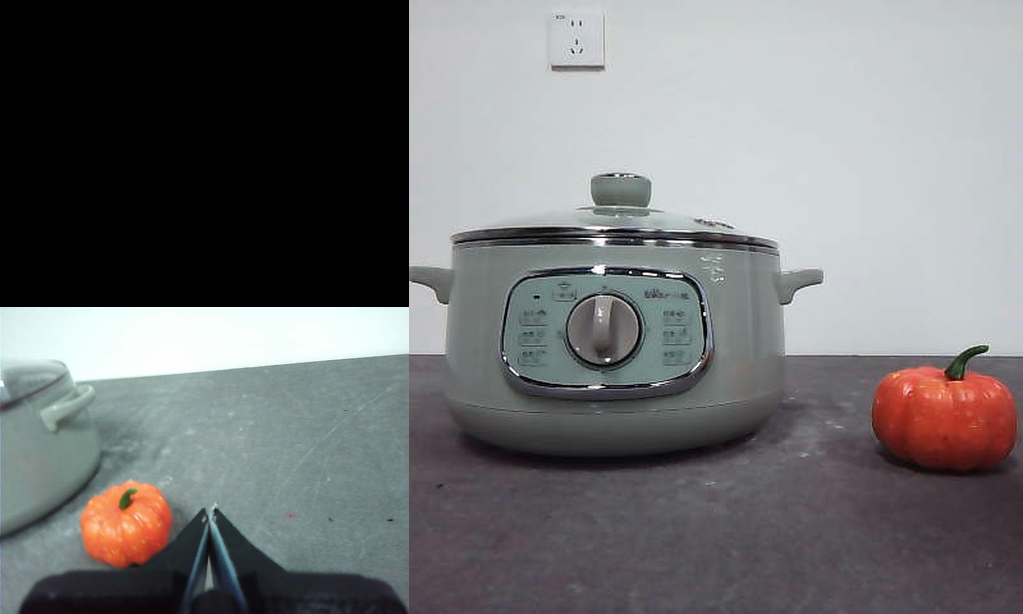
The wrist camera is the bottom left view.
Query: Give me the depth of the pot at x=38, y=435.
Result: 0.296m
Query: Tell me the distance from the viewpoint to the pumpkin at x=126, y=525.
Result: 0.245m
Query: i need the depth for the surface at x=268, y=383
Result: 0.615m
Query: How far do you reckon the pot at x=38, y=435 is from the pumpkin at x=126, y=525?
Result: 0.141m
